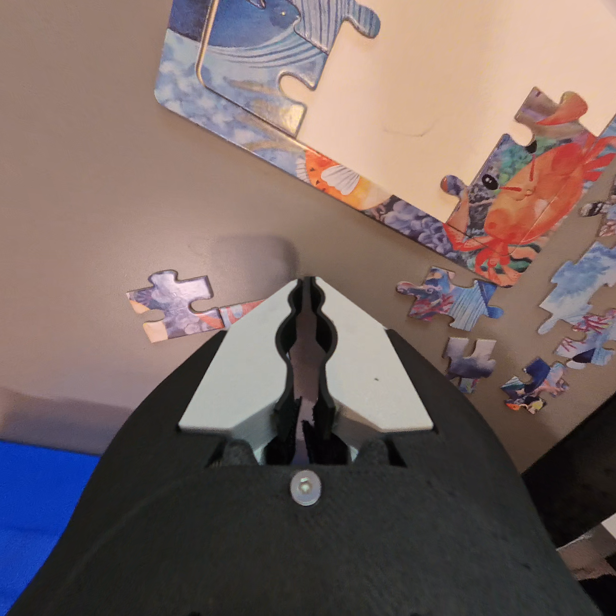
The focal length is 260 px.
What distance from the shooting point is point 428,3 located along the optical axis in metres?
0.11

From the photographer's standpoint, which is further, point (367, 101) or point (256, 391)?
point (367, 101)

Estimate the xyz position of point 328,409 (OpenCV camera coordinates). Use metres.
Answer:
(0.006, 0.027, 0.070)

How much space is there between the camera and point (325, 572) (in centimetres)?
4.0

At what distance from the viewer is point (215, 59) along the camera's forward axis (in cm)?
11.0

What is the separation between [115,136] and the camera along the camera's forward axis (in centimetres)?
11.9

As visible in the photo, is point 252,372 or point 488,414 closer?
point 252,372

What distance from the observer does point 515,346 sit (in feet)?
0.60

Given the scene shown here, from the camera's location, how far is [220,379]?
0.248 ft

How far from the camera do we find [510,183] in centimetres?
13.9

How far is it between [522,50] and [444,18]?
0.130 ft

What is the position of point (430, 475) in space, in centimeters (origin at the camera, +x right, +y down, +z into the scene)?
(2.6, 3.5, 5.4)

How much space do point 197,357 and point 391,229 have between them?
0.392 feet

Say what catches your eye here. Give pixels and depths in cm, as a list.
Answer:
- table (359, 250): 14.9 cm
- puzzle board (383, 83): 11.8 cm

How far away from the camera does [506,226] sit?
0.485 ft

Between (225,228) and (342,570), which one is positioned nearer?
(342,570)

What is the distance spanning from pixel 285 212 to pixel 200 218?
0.146 ft

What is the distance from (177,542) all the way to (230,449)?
0.058 feet
